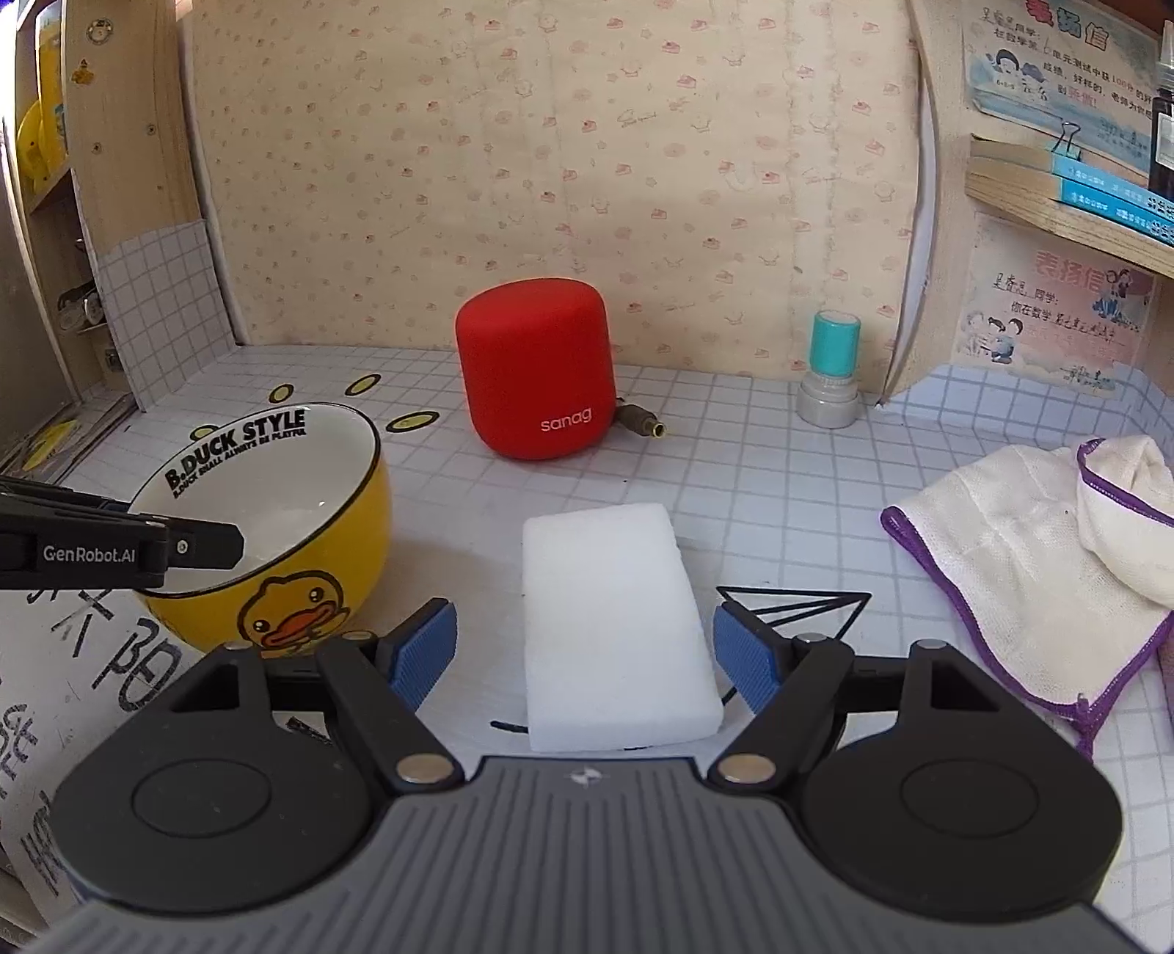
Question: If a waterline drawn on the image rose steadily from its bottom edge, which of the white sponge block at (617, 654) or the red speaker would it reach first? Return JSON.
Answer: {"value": "the white sponge block"}

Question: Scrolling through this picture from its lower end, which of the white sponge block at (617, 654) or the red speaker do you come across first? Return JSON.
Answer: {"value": "the white sponge block"}

